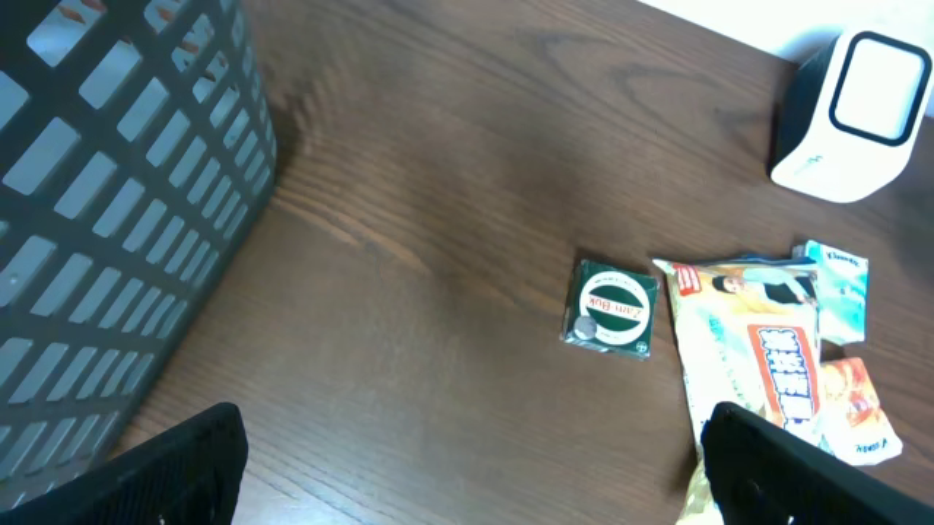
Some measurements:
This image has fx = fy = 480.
how far is the green packet at pixel (610,296) away from the gripper tips
In cm, please. Leave out the unit. 28.4
